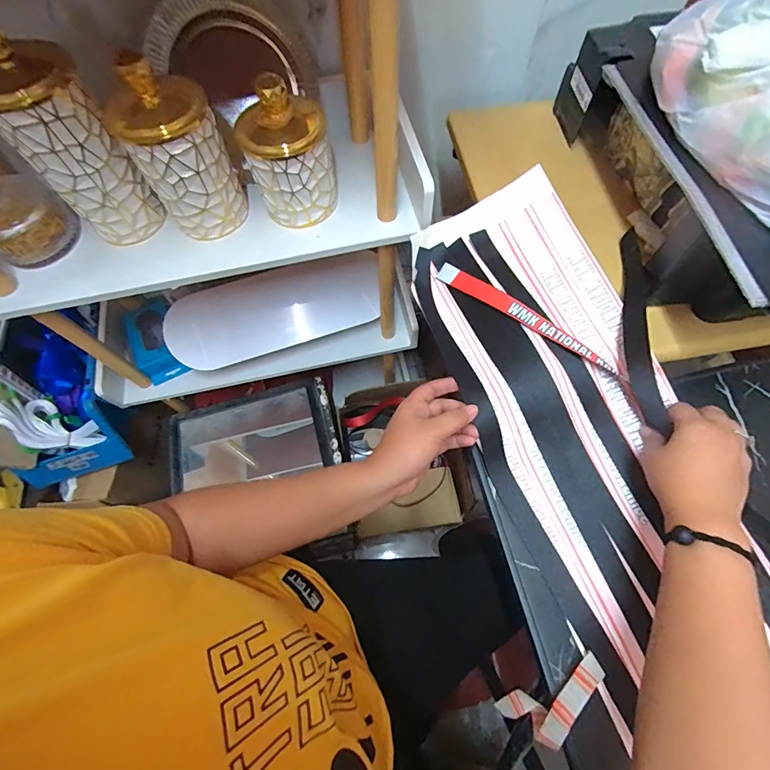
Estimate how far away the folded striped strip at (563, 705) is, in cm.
35.5
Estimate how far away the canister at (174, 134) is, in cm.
47.9
